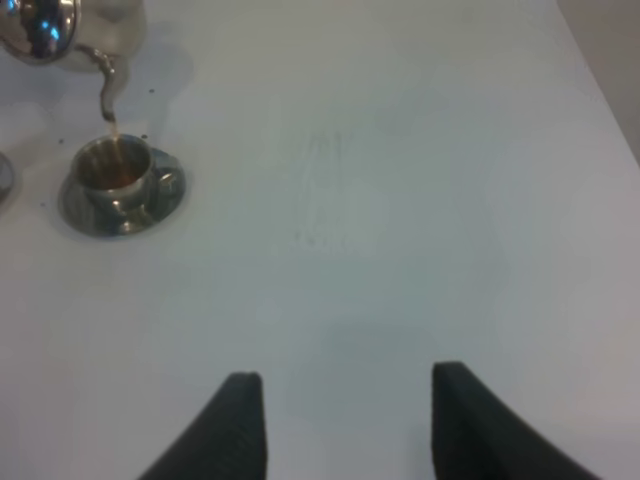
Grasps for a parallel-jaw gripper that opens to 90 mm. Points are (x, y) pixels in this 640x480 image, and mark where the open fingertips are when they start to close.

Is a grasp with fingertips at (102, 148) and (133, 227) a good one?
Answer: Yes

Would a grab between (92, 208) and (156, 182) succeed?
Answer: No

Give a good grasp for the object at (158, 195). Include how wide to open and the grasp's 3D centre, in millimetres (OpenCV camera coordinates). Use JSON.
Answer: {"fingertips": [[64, 215], [182, 176]], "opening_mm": 88, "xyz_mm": [-146, -34, 454]}

